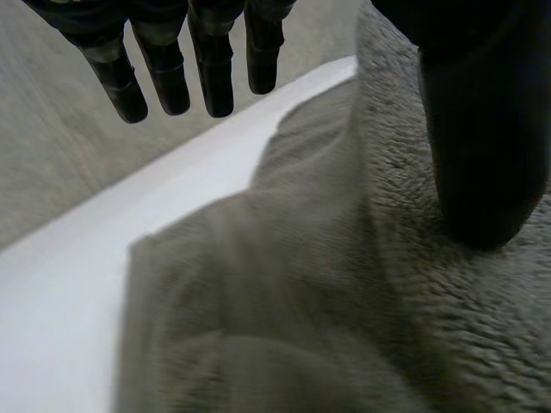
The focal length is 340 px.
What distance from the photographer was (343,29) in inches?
37.49

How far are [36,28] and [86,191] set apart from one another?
0.235 meters

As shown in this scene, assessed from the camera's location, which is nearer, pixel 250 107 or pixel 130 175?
pixel 130 175

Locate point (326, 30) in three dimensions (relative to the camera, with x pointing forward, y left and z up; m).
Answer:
(0.900, -0.135, 0.480)

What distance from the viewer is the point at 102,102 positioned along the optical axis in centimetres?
53.6

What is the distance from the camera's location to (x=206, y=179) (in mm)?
437

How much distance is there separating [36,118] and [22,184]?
0.096 meters

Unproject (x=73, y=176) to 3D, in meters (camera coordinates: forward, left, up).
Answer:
(0.516, 0.312, 0.050)

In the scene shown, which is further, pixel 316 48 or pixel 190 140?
pixel 316 48

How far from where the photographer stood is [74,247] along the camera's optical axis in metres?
0.385

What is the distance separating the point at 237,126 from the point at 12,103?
0.334 metres

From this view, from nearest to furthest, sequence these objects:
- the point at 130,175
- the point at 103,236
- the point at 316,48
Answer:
the point at 103,236 → the point at 130,175 → the point at 316,48

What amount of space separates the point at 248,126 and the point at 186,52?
0.187m

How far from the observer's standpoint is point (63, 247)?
397 mm

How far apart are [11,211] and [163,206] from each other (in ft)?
0.794

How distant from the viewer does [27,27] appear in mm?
461

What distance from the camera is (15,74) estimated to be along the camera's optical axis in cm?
45.6

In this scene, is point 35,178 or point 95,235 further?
point 35,178

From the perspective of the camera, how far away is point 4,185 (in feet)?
1.505

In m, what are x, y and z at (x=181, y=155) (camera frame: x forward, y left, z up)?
(0.577, 0.162, 0.093)

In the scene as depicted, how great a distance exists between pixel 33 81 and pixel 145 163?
7.56 inches

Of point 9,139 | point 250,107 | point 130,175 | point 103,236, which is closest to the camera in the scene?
point 103,236

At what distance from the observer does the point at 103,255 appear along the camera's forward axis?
1.107 ft
